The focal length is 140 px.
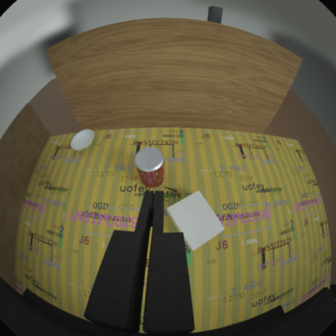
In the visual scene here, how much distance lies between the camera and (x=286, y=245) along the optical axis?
0.303 meters

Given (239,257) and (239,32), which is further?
(239,32)

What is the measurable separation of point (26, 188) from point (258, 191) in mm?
940

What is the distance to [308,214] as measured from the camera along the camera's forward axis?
1.139 ft

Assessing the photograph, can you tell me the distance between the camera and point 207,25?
14.17 inches

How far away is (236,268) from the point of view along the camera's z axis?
0.290 m

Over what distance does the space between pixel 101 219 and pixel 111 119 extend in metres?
0.696

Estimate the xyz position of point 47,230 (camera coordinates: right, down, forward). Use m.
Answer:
(-0.414, 0.216, 0.323)

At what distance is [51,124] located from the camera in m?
1.775

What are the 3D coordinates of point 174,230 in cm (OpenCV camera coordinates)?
(1.7, 16.8, 35.5)

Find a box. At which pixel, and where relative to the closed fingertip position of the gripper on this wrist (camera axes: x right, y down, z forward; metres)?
(195, 220), offset (0.079, 0.104, 0.211)

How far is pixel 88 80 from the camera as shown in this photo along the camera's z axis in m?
0.579

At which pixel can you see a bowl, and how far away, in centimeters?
[82,140], 51.8 centimeters

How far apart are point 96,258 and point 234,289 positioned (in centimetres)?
39.8

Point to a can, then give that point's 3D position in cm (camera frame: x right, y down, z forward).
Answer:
(150,167), at (-4.2, -0.2, 32.8)

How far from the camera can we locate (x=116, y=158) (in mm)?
473

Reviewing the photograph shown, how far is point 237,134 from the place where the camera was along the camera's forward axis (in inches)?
21.48

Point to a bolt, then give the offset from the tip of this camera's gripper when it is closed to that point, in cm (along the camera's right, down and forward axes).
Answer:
(175,190), offset (3.1, 3.9, 28.9)

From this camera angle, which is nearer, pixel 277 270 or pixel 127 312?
pixel 127 312

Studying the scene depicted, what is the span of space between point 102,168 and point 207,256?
16.89 inches

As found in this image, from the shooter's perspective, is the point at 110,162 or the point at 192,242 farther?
the point at 110,162
